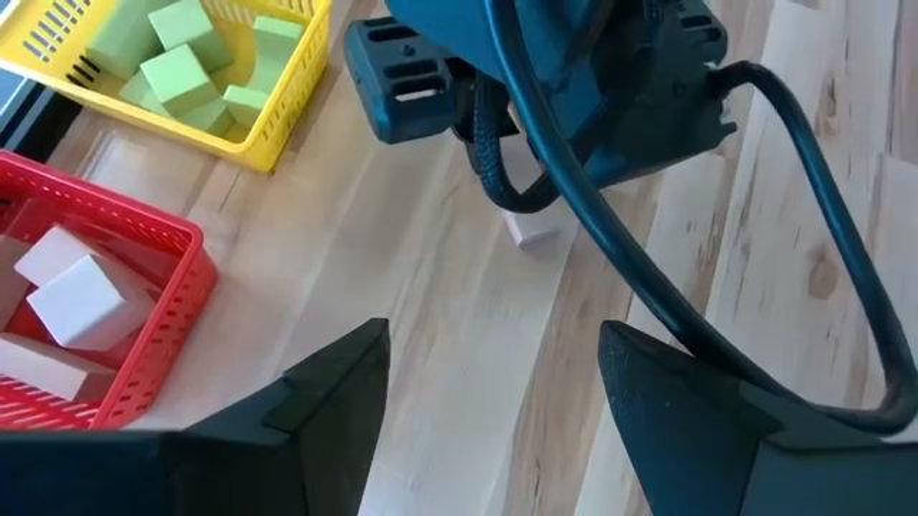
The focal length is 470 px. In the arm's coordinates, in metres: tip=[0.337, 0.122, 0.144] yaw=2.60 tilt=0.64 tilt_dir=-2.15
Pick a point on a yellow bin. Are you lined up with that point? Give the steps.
Yellow bin: at (49, 27)
Where the gripper would land if it went straight down: (473, 378)
Gap right in the image ≈ -0.239 m
Gap up in the image ≈ 0.189 m
Image right, in the arm's axes = (cos(yaw), sin(yaw)) = (cos(2.60), sin(2.60)) = (-0.857, 0.516)
Image up, in the arm's axes = (-sin(yaw), cos(yaw)) = (-0.516, -0.857)
Move = gap right · image right + gap up · image up = -0.239 · (-0.857, 0.516) + 0.189 · (-0.516, -0.857) = (0.107, -0.285) m
New position = tip + move = (0.337, 0.122) + (0.107, -0.285) = (0.444, -0.163) m
Length of the move = √(0.107² + (-0.285)²) = 0.304 m
Lined up (within 0.02 m)? 0.304 ≥ 0.02, so no
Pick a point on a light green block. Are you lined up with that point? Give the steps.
Light green block: at (182, 26)
Where the gripper would land if it went straight down: (473, 378)
Gap right in the image ≈ -0.174 m
Gap up in the image ≈ 0.201 m
Image right, in the arm's axes = (cos(yaw), sin(yaw)) = (cos(2.60), sin(2.60)) = (-0.857, 0.516)
Image up, in the arm's axes = (-sin(yaw), cos(yaw)) = (-0.516, -0.857)
Move = gap right · image right + gap up · image up = -0.174 · (-0.857, 0.516) + 0.201 · (-0.516, -0.857) = (0.045, -0.262) m
New position = tip + move = (0.337, 0.122) + (0.045, -0.262) = (0.382, -0.140) m
Length of the move = √(0.045² + (-0.262)²) = 0.266 m
Lined up (within 0.02 m)? 0.266 ≥ 0.02, so no
